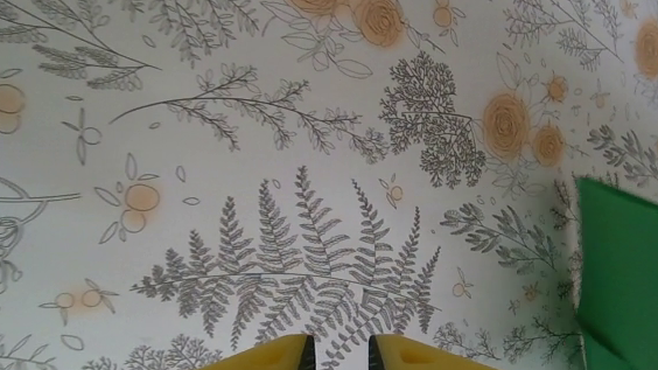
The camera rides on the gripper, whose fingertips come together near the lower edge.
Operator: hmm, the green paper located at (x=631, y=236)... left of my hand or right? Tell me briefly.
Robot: right
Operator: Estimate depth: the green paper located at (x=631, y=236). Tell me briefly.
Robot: About 0.244 m.
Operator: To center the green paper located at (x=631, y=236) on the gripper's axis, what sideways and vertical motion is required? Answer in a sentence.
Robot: It's 0.159 m right and 0.058 m down in the gripper's frame.
